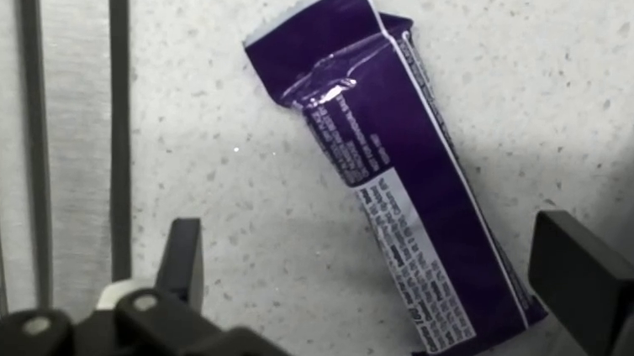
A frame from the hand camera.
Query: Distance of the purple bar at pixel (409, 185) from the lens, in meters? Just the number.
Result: 0.195
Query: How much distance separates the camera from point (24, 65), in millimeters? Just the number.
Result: 194
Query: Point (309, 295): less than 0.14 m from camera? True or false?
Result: False.
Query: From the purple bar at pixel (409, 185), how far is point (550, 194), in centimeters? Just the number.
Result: 5.8
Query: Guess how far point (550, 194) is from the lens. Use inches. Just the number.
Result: 8.7
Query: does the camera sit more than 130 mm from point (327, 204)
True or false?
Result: True.
